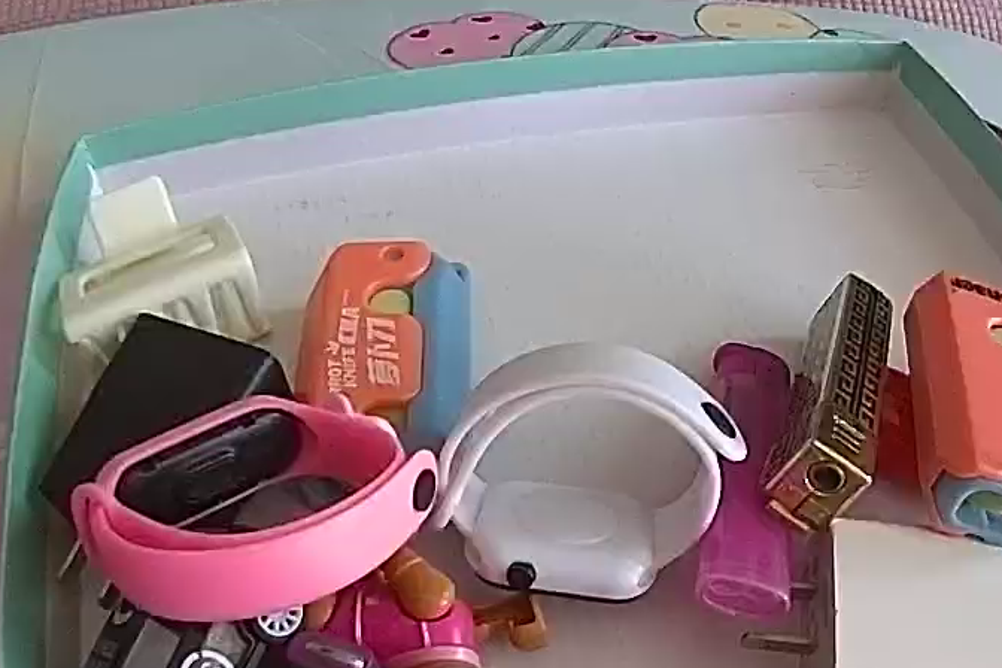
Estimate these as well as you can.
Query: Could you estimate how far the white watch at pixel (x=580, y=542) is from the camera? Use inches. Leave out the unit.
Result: 7
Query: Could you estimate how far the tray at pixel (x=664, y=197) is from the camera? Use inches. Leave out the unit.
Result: 11
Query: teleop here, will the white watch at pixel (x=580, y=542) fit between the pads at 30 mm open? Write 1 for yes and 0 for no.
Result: 0
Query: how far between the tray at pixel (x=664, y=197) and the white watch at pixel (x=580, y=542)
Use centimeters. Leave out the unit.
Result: 14
